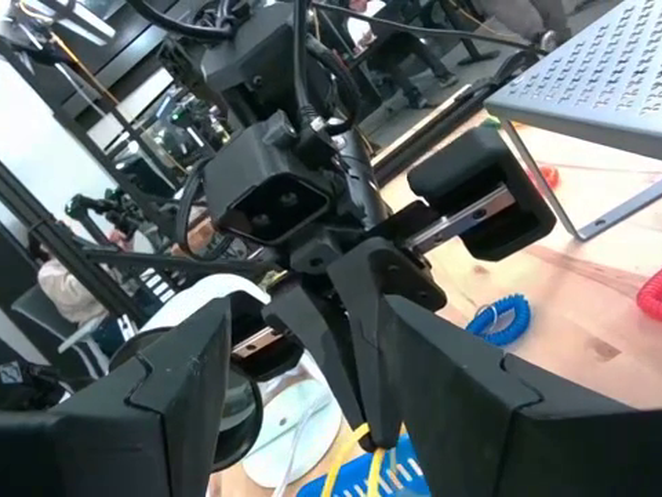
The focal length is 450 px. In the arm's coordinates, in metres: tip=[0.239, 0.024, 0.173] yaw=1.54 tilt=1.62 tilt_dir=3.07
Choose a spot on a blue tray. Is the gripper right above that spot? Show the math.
Blue tray: at (404, 471)
Where the gripper would land: below the picture
Gap right in the picture ≈ -0.042 m
Gap up in the picture ≈ 0.091 m
Picture right, in the arm's axes = (cos(yaw), sin(yaw)) = (cos(1.54), sin(1.54)) = (0.031, 1.000)
Picture up, in the arm's axes = (-sin(yaw), cos(yaw)) = (-1.000, 0.031)
Move = gap right × picture right + gap up × picture up = -0.042 × (0.031, 1.000) + 0.091 × (-1.000, 0.031) = (-0.092, -0.039) m
New position = tip + move = (0.239, 0.024) + (-0.092, -0.039) = (0.147, -0.015) m
Length of the move = √((-0.092)² + (-0.039)²) = 0.100 m
Lined up (within 0.02 m)? 0.100 ≥ 0.02, so no
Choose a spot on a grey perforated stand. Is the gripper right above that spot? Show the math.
Grey perforated stand: at (619, 91)
Where the gripper would land: below the picture
Gap right in the picture ≈ 0.155 m
Gap up in the picture ≈ 0.127 m
Picture right, in the arm's axes = (cos(yaw), sin(yaw)) = (cos(1.54), sin(1.54)) = (0.031, 1.000)
Picture up, in the arm's axes = (-sin(yaw), cos(yaw)) = (-1.000, 0.031)
Move = gap right × picture right + gap up × picture up = 0.155 × (0.031, 1.000) + 0.127 × (-1.000, 0.031) = (-0.122, 0.159) m
New position = tip + move = (0.239, 0.024) + (-0.122, 0.159) = (0.117, 0.183) m
Length of the move = √((-0.122)² + 0.159²) = 0.200 m
Lined up (within 0.02 m)? 0.200 ≥ 0.02, so no
